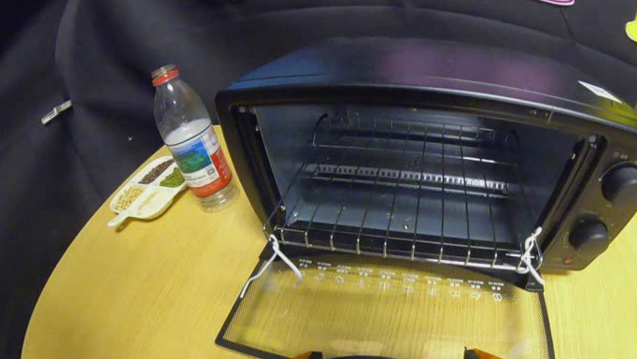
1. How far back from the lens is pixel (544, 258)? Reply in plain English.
From the viewpoint of this photo, pixel (544, 258) is 19.5 centimetres away.
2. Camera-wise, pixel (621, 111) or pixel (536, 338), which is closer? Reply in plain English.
Of the two, pixel (621, 111) and pixel (536, 338), the one nearest the camera is pixel (621, 111).
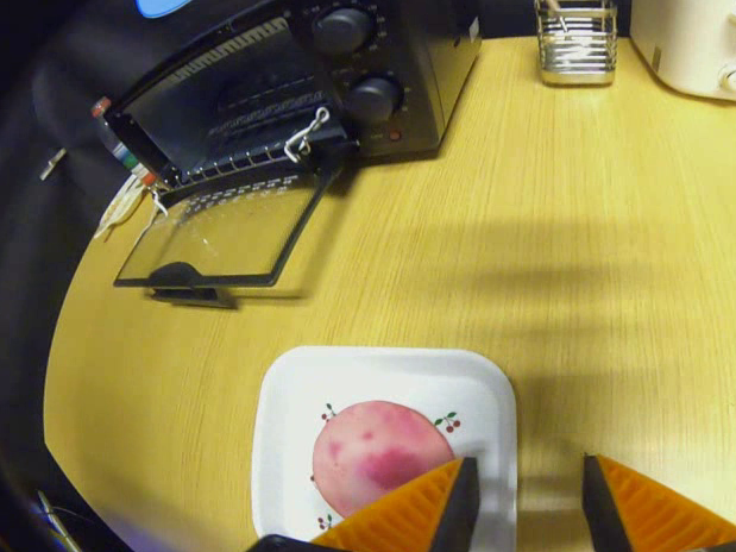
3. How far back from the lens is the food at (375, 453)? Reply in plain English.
From the viewpoint of this photo, the food at (375, 453) is 17.3 centimetres away.
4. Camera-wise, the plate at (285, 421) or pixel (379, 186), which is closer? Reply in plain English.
Of the two, the plate at (285, 421) and pixel (379, 186), the one nearest the camera is the plate at (285, 421).
